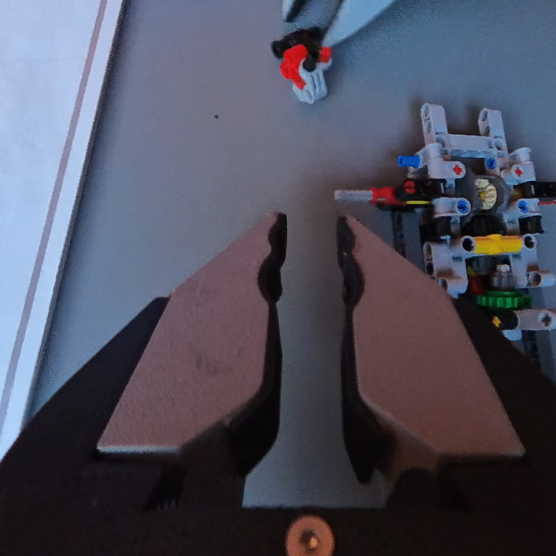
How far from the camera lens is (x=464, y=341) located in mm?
81

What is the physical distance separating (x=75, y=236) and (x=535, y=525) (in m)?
0.159

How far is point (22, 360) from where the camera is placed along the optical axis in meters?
0.147

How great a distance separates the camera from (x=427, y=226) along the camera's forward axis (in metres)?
0.170

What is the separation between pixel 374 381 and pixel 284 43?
0.516ft

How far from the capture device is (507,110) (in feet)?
0.679

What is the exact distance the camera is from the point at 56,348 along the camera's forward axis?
0.503ft

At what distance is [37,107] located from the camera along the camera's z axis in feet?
0.512

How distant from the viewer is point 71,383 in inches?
3.14

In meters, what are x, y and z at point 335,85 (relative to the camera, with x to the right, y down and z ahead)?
(0.028, -0.091, 0.187)

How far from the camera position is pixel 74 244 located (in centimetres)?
15.8

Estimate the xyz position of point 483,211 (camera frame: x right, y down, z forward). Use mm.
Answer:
(97, -32, 182)

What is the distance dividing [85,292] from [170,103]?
0.082 metres

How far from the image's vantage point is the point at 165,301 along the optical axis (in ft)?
0.320

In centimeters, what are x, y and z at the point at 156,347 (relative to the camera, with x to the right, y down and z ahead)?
(-2.4, 1.3, 8.5)
